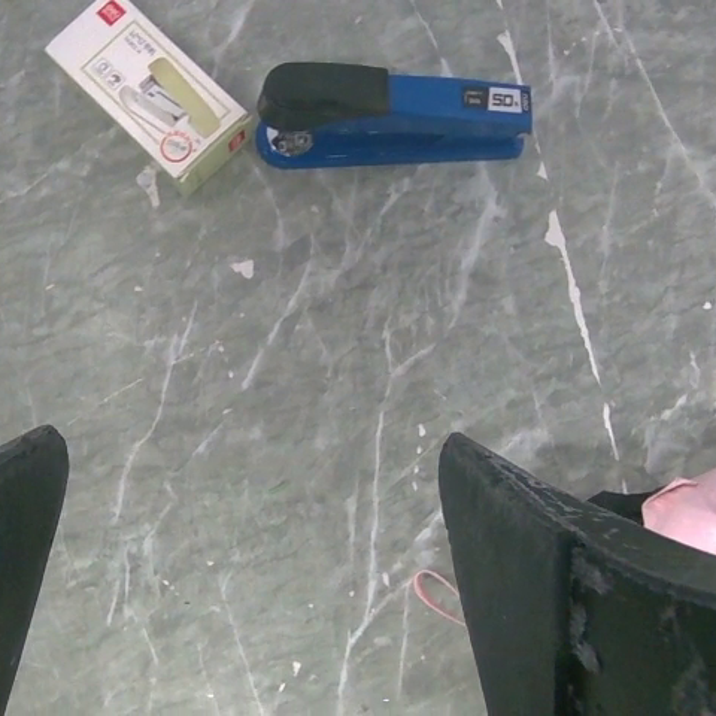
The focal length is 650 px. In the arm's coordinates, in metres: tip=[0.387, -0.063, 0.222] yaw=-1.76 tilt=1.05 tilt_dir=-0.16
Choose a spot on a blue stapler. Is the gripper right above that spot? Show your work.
Blue stapler: pixel (351, 115)
Going straight down, the gripper lands at: (290, 453)
Offset right in the image ≈ 0.033 m
Offset up in the image ≈ 0.171 m
Image right, in the arm's axes = (cos(yaw), sin(yaw)) = (cos(-1.76), sin(-1.76)) = (-0.188, -0.982)
Image up, in the arm's axes = (-sin(yaw), cos(yaw)) = (0.982, -0.188)
Move = offset right × image right + offset up × image up = 0.033 × (-0.188, -0.982) + 0.171 × (0.982, -0.188) = (0.162, -0.065) m
Goal = tip + move = (0.387, -0.063) + (0.162, -0.065) = (0.549, -0.128) m
Length of the move = √(0.162² + (-0.065)²) = 0.175 m
Lined up (within 0.02 m)? 0.175 ≥ 0.02, so no
